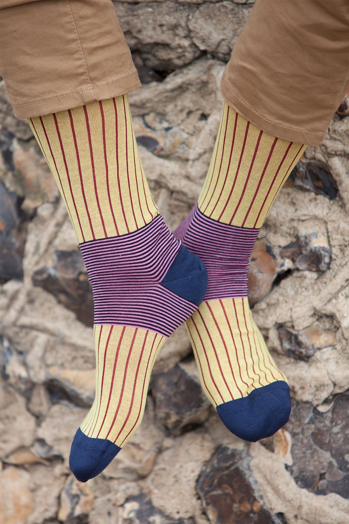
[request] Please report the distance between the lens and the navy blue sock toe near <258, 412>.
[reply] ~24.8 inches
[request] Can you estimate how far the navy blue sock toe near <258, 412> is from the sock near <119, 268>?
[reply] ~9.0 inches
[request] Looking at this photo, what's the depth of the sock near <119, 268>?
[reply] ~25.3 inches
